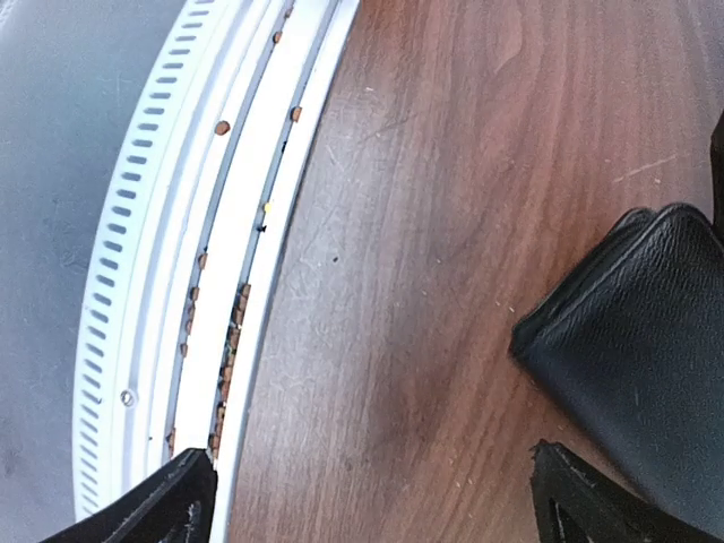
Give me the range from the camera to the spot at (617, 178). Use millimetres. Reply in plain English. About 170 millimetres.
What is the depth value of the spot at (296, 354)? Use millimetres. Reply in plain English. I'd estimate 185 millimetres.
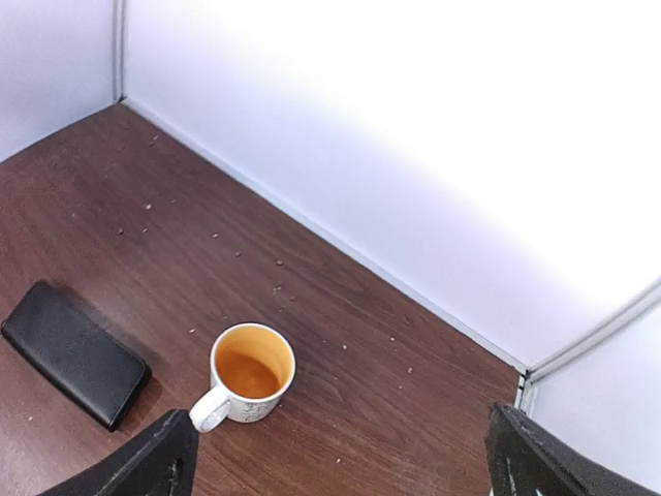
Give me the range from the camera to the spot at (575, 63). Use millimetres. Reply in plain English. About 324 millimetres.
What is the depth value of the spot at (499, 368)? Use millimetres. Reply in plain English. I'd estimate 580 millimetres.
